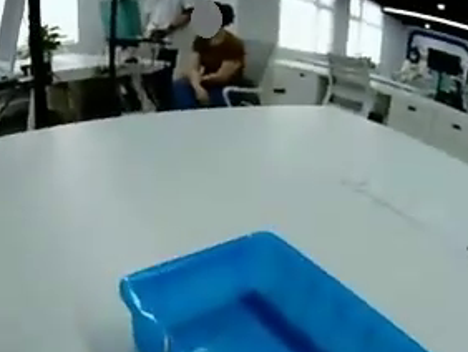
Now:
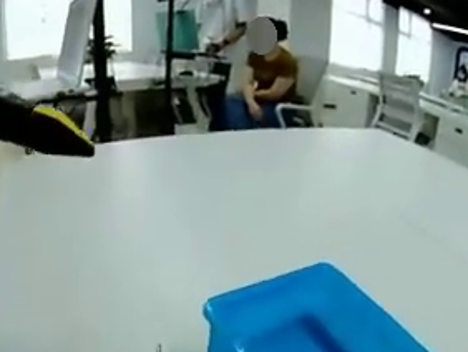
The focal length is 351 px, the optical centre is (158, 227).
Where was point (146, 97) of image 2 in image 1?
[92, 87]
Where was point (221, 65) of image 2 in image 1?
[166, 51]
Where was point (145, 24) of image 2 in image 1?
[90, 14]
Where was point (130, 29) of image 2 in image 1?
[76, 20]
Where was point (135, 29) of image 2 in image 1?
[81, 20]
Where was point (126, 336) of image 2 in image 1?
[46, 326]
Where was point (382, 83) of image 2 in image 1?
[332, 66]
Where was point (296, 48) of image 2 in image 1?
[242, 32]
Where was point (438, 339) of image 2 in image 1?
[405, 312]
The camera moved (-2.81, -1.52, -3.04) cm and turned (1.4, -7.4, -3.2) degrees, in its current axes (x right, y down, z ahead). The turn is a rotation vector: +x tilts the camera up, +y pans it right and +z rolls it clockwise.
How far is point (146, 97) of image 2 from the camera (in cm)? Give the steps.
Same point in image 1: (92, 87)
Lens distortion: too large to triangulate
Depth by eye: about 267.6 cm
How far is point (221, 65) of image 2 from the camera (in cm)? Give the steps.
Same point in image 1: (166, 51)
Lens distortion: too large to triangulate
Depth by eye: about 237.8 cm
